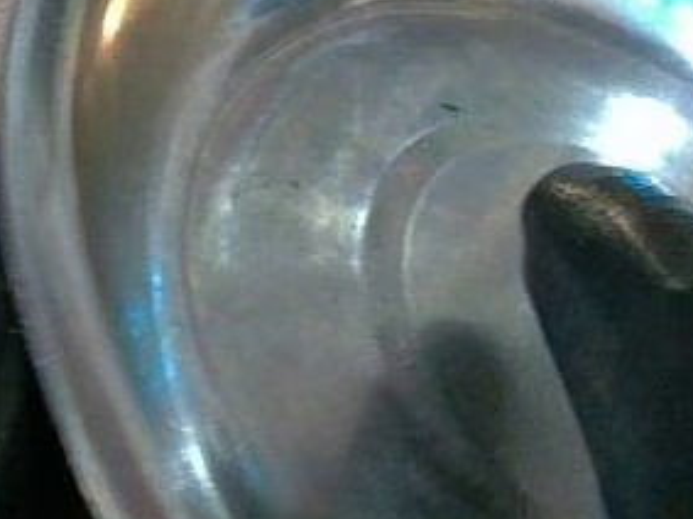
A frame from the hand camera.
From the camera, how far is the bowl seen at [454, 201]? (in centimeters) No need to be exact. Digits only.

14

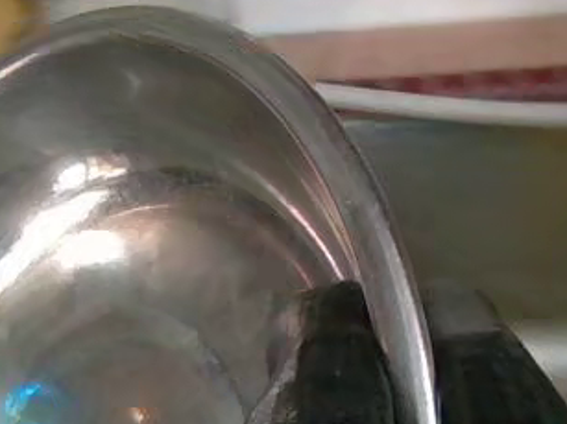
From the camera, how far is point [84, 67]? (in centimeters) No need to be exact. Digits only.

14

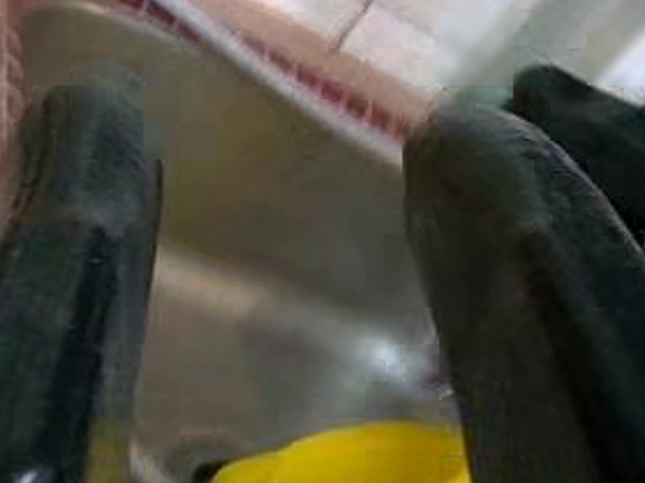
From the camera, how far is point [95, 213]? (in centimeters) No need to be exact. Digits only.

7

